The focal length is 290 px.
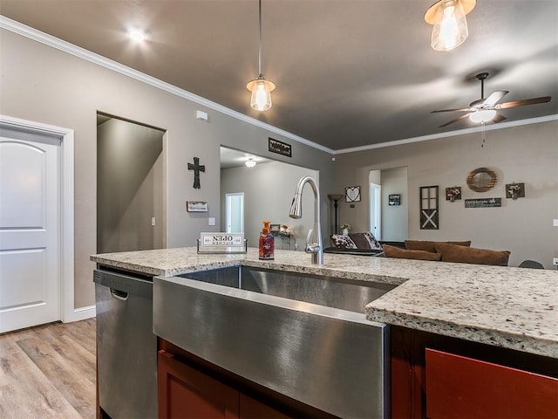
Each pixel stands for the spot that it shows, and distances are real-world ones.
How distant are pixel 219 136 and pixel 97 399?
11.3ft

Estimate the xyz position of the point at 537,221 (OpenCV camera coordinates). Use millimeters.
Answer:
(4294, 195, 4836)

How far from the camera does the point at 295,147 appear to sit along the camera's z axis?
5812mm

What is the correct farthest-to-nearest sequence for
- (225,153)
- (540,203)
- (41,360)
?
(225,153) > (540,203) > (41,360)

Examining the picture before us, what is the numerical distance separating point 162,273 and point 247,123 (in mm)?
3963

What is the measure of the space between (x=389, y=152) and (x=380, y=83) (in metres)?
3.07

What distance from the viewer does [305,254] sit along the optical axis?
158 cm

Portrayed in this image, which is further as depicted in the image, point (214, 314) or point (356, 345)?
point (214, 314)

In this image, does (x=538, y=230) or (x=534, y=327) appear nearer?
(x=534, y=327)

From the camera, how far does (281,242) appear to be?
24.0 ft

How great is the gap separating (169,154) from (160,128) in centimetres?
31

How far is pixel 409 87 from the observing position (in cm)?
364

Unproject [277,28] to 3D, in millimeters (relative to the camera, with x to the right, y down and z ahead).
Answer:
(-11, -1557, 2506)

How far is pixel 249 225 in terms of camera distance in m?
7.86

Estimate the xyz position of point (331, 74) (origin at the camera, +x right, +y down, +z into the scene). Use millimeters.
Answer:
(600, -1532, 3311)

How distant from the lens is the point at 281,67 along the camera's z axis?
3.15m

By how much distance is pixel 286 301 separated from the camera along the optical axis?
0.75 meters

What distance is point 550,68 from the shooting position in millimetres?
3203

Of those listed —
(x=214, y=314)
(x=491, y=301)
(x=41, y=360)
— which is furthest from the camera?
(x=41, y=360)

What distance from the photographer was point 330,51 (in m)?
2.85

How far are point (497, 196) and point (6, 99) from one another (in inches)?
266

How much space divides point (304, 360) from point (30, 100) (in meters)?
3.23

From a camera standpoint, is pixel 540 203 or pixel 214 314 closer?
pixel 214 314
